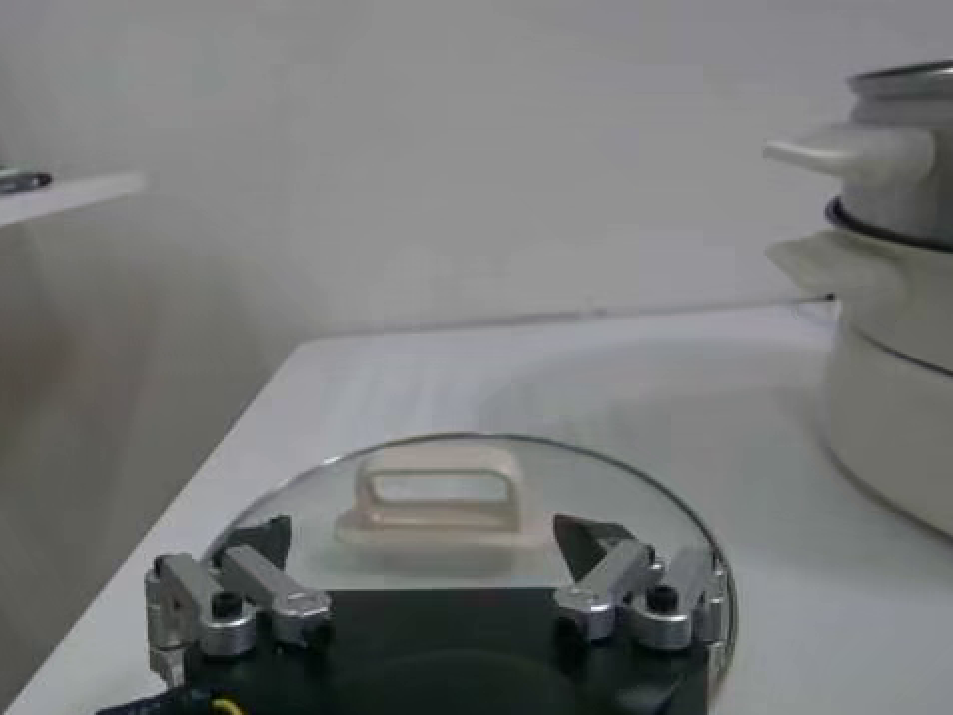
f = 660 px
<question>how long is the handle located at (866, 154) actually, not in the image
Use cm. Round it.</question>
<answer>8</answer>
